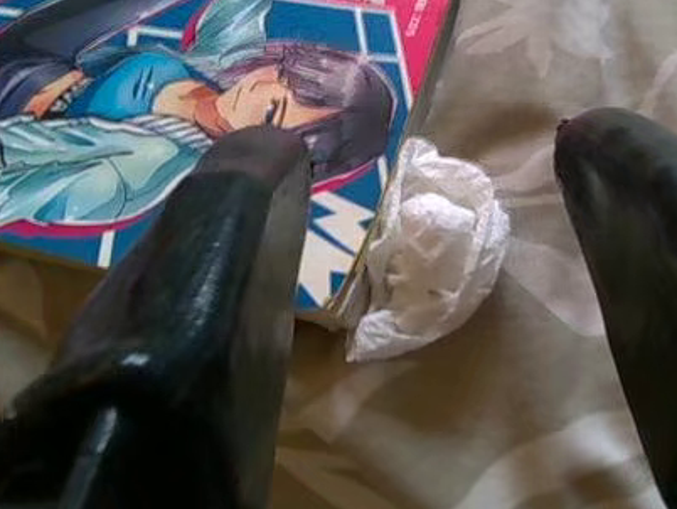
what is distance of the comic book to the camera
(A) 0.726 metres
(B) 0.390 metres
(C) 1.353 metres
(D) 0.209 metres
D

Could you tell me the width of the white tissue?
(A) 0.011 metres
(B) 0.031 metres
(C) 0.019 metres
B

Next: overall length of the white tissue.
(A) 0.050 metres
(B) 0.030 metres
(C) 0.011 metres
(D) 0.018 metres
A

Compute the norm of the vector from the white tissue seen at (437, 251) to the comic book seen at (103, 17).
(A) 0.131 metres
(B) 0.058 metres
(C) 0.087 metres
A

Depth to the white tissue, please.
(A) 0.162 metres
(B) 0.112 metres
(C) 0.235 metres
A

